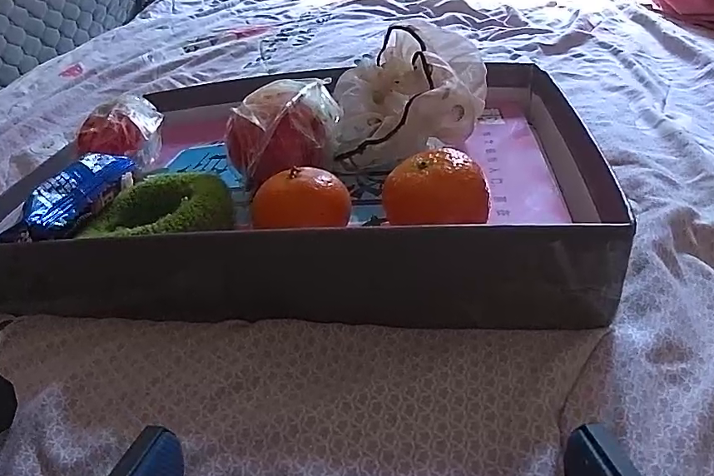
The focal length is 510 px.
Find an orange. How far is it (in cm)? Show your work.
Location: (439, 185)
Edge pixels: (382, 187), (486, 185)
Apparent size = sqrt((486 - 382)**2 + (187 - 185)**2) = 104 px
Actual size ~ 3.7 cm
Distance = focal length * actual size / apparent size = 510 * 3.7 / 104 = 18.1 cm
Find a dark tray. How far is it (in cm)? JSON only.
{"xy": [434, 275], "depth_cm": 15.4}
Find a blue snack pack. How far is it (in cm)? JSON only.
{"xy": [88, 185], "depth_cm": 20.0}
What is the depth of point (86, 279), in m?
0.177
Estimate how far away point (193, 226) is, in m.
0.189
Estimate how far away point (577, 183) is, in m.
0.209
